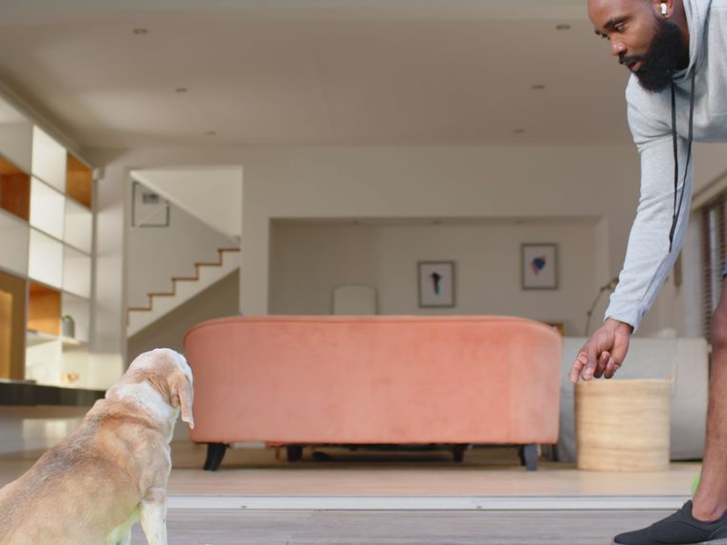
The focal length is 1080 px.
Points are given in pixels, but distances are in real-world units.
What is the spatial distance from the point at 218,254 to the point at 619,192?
163 inches

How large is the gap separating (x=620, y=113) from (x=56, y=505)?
761 cm

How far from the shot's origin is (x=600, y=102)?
26.8ft

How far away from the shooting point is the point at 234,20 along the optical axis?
548 cm

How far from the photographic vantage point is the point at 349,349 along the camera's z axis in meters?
4.39

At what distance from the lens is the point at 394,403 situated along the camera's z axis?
4.37 m

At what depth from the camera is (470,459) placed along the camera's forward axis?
5806 millimetres

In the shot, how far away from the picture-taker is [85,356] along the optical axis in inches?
368

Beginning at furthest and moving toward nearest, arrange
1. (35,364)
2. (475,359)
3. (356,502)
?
1. (35,364)
2. (475,359)
3. (356,502)

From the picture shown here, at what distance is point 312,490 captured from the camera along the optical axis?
3270 millimetres

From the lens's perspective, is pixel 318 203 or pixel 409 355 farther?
pixel 318 203

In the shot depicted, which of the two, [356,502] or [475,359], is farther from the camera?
[475,359]

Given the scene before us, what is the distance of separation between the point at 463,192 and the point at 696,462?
460 cm

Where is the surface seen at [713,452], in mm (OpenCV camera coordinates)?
(616, 318, 1909)

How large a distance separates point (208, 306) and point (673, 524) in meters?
9.40

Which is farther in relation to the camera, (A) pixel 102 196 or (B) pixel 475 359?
(A) pixel 102 196

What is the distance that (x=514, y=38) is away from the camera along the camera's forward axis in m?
6.68

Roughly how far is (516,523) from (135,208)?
970 centimetres

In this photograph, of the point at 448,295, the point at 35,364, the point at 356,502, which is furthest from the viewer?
the point at 448,295

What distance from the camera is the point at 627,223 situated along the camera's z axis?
9558 millimetres

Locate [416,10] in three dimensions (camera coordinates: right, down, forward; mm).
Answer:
(261, -1289, 5326)

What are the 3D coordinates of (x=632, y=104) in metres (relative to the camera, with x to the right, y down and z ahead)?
(0.47, -0.29, 1.88)

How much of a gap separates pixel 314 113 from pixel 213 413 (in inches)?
179
